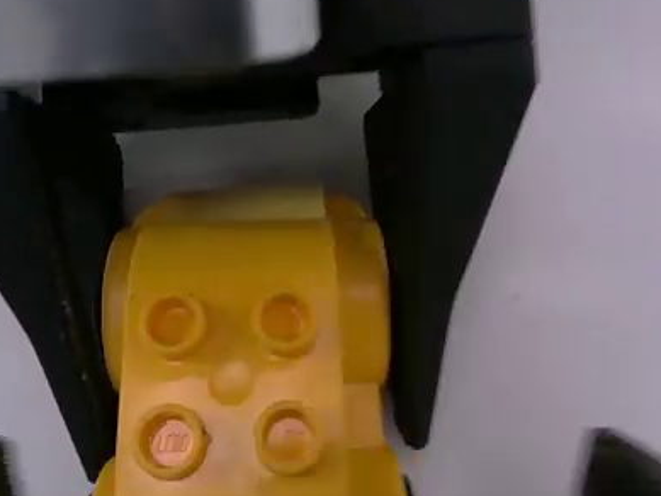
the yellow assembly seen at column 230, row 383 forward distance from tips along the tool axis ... 1.0 cm
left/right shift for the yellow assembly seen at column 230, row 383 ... Left: 1.0 cm
